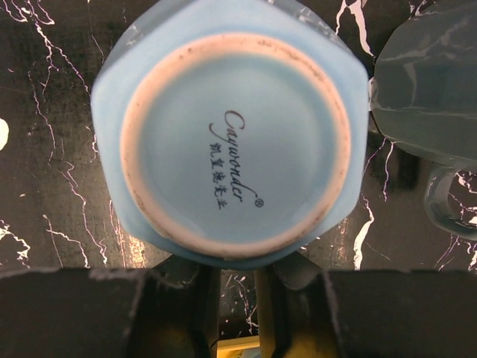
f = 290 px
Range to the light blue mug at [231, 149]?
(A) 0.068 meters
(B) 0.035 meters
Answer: A
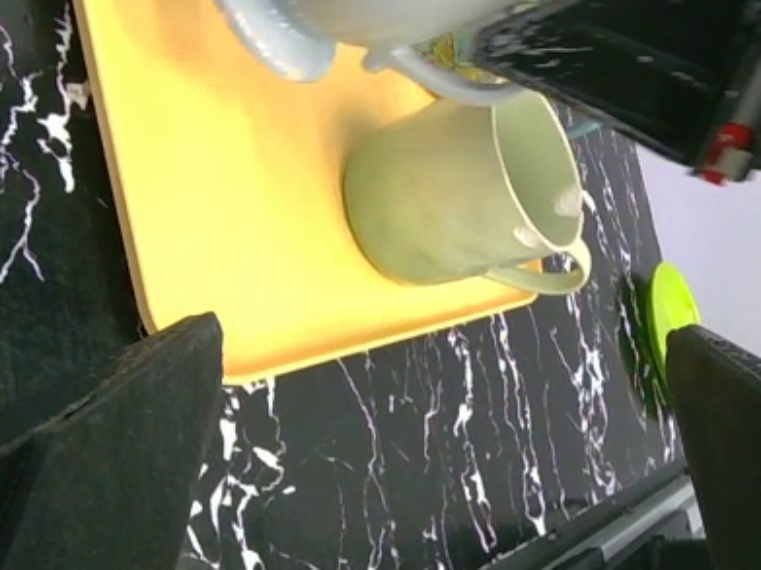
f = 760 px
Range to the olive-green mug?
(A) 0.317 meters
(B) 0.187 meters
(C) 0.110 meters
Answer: A
